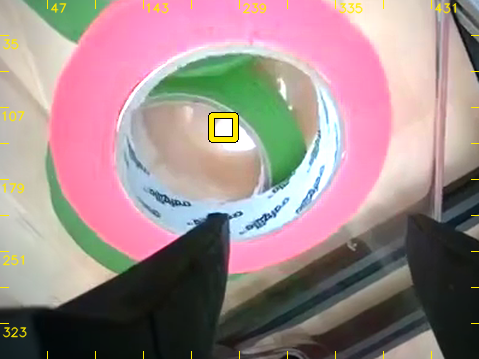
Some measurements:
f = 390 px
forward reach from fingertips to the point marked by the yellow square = 3.8 inches
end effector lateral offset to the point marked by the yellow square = Left by 1.7 inches
